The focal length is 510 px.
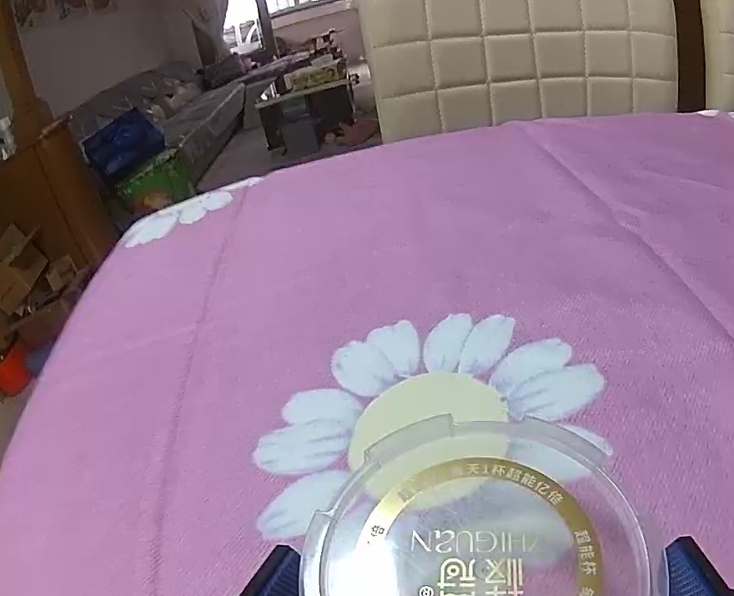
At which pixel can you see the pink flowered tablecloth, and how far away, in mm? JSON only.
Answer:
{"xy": [567, 242], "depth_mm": 264}

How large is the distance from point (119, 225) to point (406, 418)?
97.77 inches

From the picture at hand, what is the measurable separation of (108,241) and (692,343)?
2.265 meters

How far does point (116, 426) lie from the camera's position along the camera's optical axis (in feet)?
0.772

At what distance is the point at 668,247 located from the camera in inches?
9.52

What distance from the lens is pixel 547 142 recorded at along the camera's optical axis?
39.5cm

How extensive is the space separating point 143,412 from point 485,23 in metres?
0.548

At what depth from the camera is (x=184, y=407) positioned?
231 mm

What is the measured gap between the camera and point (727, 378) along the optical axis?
163 millimetres

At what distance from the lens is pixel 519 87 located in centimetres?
58.0

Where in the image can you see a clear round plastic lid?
(484, 576)

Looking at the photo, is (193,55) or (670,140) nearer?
(670,140)

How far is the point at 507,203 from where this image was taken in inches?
12.31

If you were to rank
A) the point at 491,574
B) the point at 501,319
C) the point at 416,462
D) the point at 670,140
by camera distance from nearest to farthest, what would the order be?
the point at 491,574 < the point at 416,462 < the point at 501,319 < the point at 670,140

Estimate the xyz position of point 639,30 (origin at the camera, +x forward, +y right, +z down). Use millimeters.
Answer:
(524, 310, -362)

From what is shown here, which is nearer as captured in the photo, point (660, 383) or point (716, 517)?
point (716, 517)

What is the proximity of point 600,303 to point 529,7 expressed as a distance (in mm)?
491

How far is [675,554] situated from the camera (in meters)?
0.085

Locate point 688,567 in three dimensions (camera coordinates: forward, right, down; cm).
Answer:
(7.7, 6.3, 5.2)
